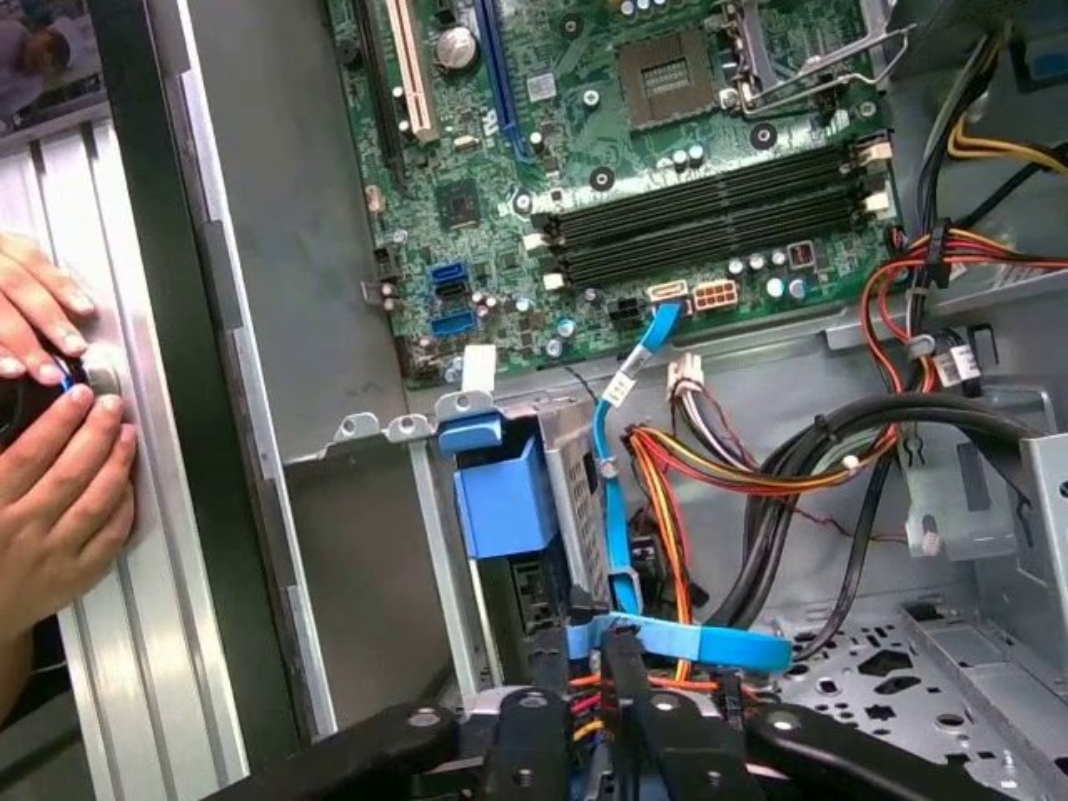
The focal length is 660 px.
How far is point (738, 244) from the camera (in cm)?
29.8
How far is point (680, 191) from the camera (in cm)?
30.6
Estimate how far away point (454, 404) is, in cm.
18.9
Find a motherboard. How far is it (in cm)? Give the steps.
Position in the image: (579, 162)
Opposite edges: (366, 195), (884, 128)
Apparent span = sqrt((884 - 366)^2 + (195 - 128)^2) = 522 px
Physical span: about 24.6 cm
Distance = focal length * physical span / apparent span = 660 * 24.6 / 522 = 31.1 cm
